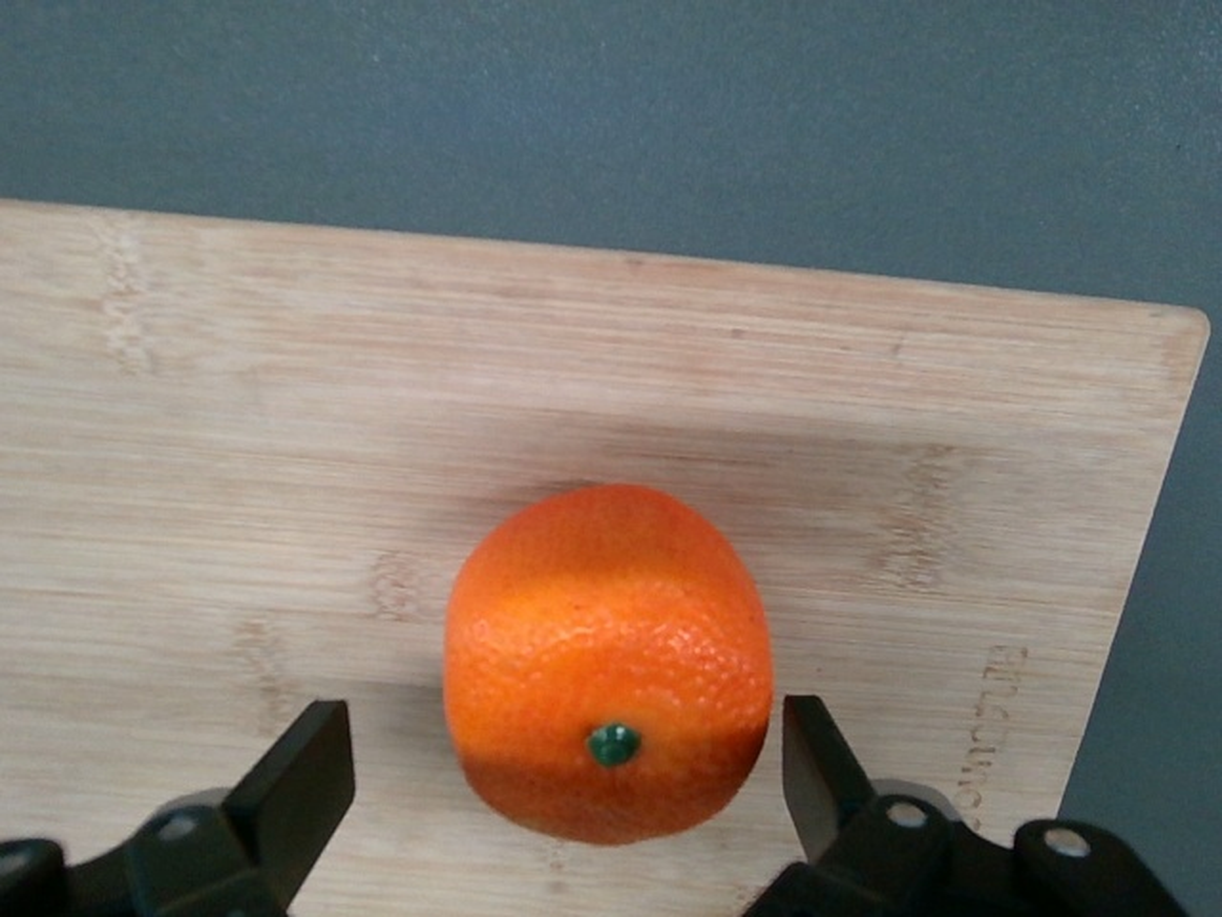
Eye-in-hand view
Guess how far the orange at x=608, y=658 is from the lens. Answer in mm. 122
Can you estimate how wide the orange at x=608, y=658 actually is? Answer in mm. 59
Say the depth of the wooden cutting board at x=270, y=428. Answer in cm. 17.0
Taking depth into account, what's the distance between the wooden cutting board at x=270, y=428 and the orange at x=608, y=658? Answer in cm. 10.0
